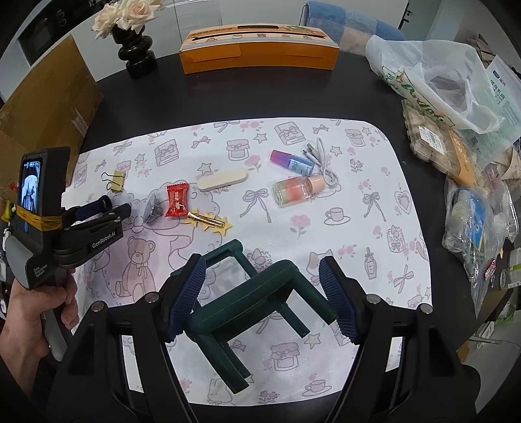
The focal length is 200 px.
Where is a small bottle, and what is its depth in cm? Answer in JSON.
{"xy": [293, 190], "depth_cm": 22.8}
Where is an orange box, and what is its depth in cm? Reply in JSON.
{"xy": [252, 44], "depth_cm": 30.3}
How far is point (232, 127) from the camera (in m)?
0.286
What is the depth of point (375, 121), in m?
0.308
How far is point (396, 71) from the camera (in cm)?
30.8
